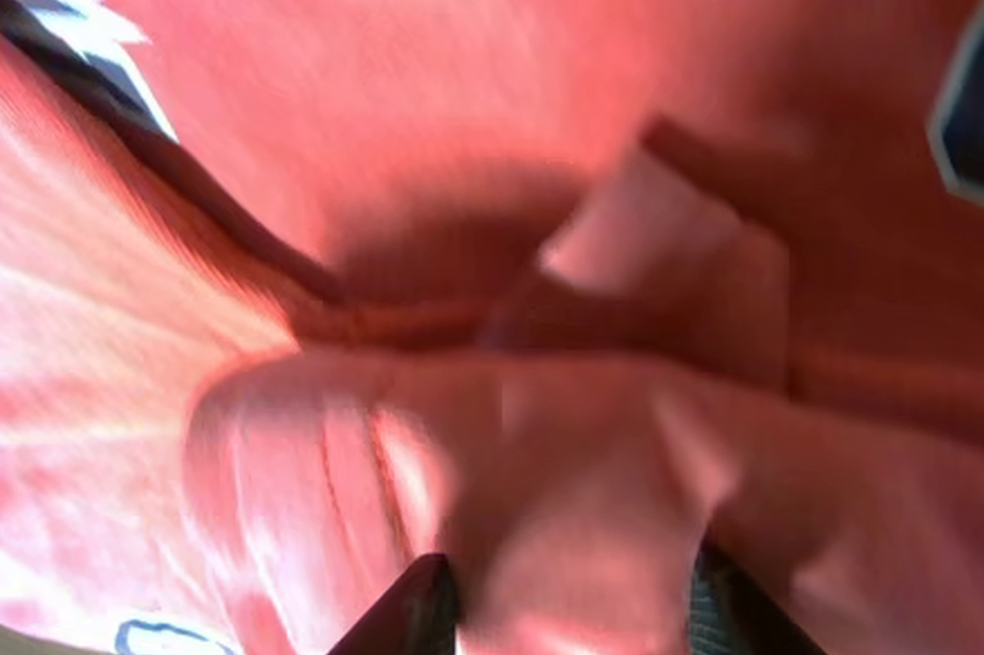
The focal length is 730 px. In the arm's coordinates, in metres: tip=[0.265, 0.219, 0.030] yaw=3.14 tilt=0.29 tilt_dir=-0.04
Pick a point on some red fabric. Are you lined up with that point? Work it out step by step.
Red fabric: pixel (870, 386)
Where the gripper would land: (587, 556)
Error right in the picture ≈ 0.036 m
Error up in the picture ≈ 0.023 m
Picture right, in the arm's axes = (cos(yaw), sin(yaw)) = (cos(3.14), sin(3.14)) = (-1.000, 0.002)
Picture up, in the arm's axes = (-sin(yaw), cos(yaw)) = (-0.002, -1.000)
Move = error right * picture right + error up * picture up = 0.036 * (-1.000, 0.002) + 0.023 * (-0.002, -1.000) = (-0.036, -0.023) m
Goal = tip + move = (0.265, 0.219) + (-0.036, -0.023) = (0.229, 0.196) m
Length of the move = sqrt((-0.036)^2 + (-0.023)^2) = 0.043 m
Lined up (within 0.02 m)? 0.043 >= 0.02, so no
